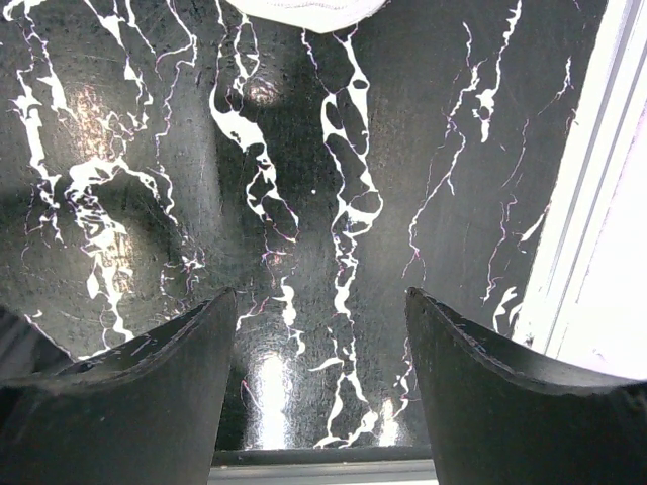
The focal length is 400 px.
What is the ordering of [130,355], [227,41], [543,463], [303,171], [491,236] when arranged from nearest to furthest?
[543,463], [130,355], [227,41], [303,171], [491,236]

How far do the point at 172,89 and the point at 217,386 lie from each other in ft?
0.474

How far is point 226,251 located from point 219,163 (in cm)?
5.1

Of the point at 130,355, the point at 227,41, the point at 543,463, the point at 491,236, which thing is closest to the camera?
the point at 543,463

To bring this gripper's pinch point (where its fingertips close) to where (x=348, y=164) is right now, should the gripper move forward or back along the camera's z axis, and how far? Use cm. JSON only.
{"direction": "forward", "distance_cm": 6.3}

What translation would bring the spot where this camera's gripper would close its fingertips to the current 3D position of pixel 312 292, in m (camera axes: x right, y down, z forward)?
(-0.007, 0.009, 0.094)

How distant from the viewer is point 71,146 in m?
0.197

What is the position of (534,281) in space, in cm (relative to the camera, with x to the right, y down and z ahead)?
(13.2, 2.2, 25.2)

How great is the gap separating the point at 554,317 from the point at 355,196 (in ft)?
0.542

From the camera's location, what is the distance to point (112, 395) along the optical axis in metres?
0.061

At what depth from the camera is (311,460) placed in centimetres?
33.0

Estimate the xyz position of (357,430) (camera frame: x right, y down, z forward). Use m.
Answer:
(0.022, 0.138, 0.295)

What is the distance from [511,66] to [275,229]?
14.9 cm

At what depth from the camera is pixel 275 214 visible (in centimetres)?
22.0

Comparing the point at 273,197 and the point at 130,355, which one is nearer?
the point at 130,355

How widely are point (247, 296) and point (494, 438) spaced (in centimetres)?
18.6

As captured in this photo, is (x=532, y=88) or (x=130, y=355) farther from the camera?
(x=532, y=88)

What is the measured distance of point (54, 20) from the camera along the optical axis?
0.575 ft

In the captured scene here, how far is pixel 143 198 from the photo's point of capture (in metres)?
0.211

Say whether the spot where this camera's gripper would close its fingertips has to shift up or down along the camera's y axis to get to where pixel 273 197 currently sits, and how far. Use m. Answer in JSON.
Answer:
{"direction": "up", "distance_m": 0.046}

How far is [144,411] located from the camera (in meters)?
0.072

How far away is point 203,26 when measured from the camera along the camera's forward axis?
18.1cm

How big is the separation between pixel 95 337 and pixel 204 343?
0.592ft

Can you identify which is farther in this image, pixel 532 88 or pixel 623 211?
pixel 623 211

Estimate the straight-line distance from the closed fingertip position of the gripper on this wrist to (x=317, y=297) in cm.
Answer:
9.6

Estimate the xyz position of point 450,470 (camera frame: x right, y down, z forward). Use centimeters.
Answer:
(3.1, 5.6, 9.8)

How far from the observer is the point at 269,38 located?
18.5 cm
